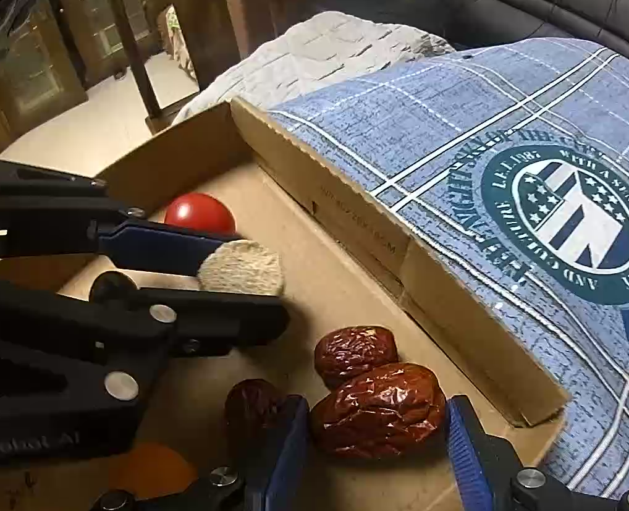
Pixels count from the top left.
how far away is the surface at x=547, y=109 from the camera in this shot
Close to 230mm.
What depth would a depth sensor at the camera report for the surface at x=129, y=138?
1710mm or so.
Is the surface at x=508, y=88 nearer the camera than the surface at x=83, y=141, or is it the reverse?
It looks like the surface at x=508, y=88 is nearer.
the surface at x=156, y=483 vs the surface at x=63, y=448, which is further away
The surface at x=156, y=483 is the farther one.
